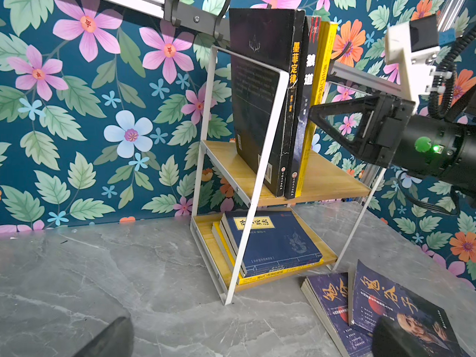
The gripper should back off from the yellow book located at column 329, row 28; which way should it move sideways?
left

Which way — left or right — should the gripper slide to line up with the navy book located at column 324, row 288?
right

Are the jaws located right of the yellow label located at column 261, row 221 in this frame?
No.

